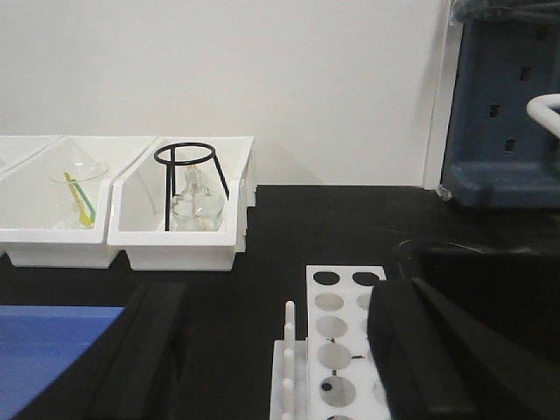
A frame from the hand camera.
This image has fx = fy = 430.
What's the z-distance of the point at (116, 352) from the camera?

Roughly 8.3 centimeters from the viewpoint.

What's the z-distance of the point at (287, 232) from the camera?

Roughly 63.4 centimeters from the viewpoint.

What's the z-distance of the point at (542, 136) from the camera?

Roughly 68.4 centimeters from the viewpoint.

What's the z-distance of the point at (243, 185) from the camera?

Roughly 57.8 centimeters from the viewpoint.

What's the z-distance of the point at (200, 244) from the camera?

Roughly 50.5 centimeters from the viewpoint.

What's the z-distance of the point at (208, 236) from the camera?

Roughly 50.6 centimeters from the viewpoint.

